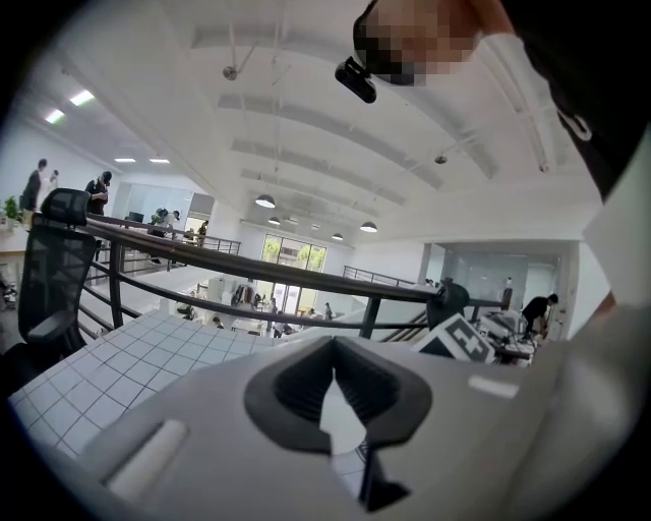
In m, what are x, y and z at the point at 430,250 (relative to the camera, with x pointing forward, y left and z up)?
(4.097, -3.034, 0.310)

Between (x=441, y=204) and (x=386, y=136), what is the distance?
2379mm

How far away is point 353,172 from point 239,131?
3.183 m

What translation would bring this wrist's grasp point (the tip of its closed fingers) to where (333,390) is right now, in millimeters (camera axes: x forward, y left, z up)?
(219, -2, -283)

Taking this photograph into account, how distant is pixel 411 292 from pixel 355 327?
1.186 ft

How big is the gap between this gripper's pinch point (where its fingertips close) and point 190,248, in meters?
0.694

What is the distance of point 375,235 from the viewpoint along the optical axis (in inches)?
222.63

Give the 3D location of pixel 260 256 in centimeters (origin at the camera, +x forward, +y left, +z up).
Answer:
(572.0, 269.4, 16.6)

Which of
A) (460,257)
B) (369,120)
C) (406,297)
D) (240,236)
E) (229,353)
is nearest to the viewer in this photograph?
(229,353)

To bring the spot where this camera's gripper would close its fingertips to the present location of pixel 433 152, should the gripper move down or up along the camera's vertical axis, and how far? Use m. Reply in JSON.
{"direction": "up", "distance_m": 2.317}

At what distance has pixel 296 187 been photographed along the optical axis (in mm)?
4810

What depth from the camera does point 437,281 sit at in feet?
13.466

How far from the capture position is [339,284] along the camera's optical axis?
0.674m

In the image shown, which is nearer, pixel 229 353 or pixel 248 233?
pixel 229 353

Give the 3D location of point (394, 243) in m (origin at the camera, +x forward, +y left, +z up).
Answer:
(4.898, -2.174, 0.587)

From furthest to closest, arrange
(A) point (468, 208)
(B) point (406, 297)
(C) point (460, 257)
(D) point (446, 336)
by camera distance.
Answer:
(C) point (460, 257) → (A) point (468, 208) → (B) point (406, 297) → (D) point (446, 336)

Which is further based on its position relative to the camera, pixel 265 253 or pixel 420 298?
pixel 265 253

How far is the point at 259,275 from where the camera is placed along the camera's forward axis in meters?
0.578

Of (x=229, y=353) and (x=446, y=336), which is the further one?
(x=229, y=353)

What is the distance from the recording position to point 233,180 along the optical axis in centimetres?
415.9

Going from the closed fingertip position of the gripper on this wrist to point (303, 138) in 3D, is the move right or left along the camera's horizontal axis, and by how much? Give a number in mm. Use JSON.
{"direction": "left", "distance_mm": 607}

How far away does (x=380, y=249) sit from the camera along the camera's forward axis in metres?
5.349

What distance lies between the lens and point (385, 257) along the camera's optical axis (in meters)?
5.129

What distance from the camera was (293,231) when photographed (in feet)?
20.074

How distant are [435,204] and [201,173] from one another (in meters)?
5.975

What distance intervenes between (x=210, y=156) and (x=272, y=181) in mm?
2256

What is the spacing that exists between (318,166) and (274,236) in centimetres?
323.6
